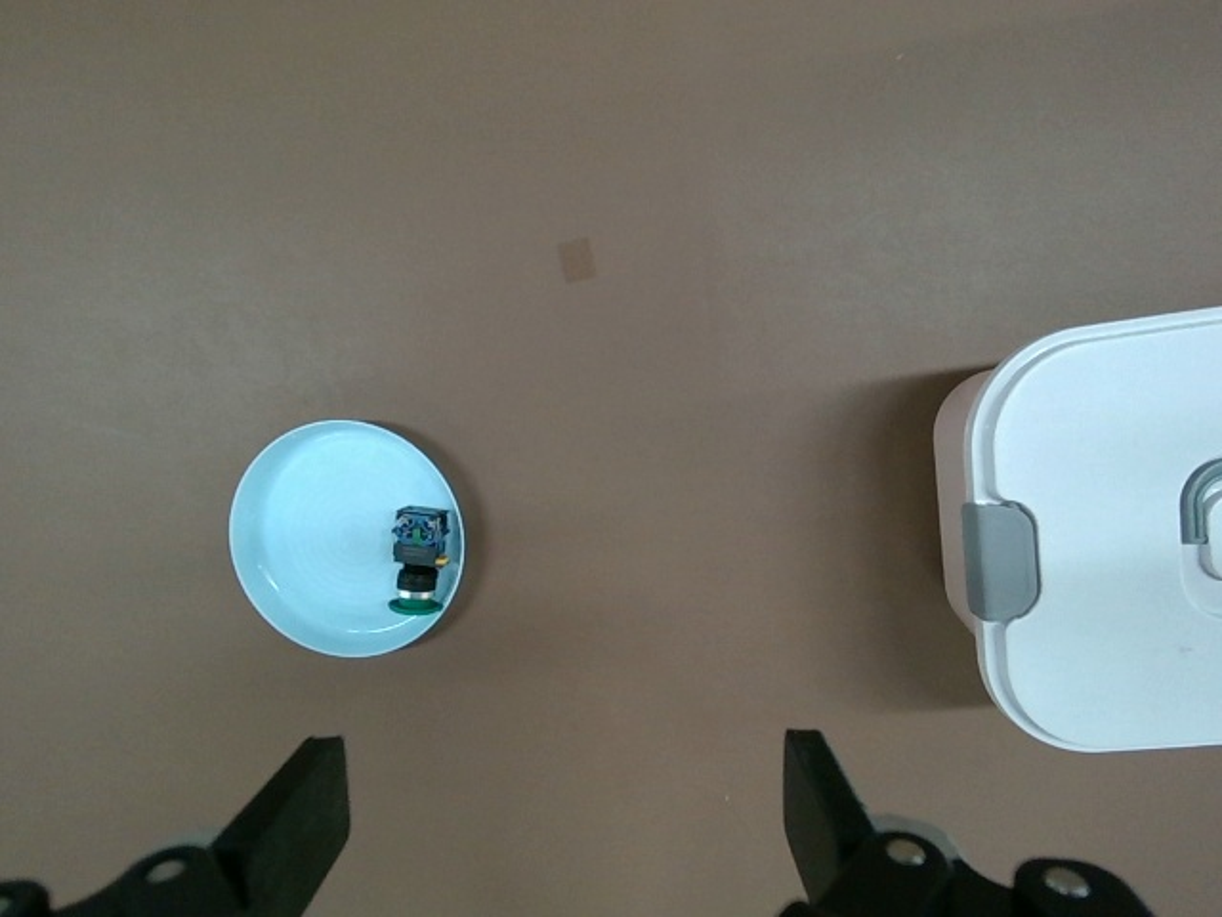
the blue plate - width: 18.3 centimeters
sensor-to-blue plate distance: 57.8 centimeters
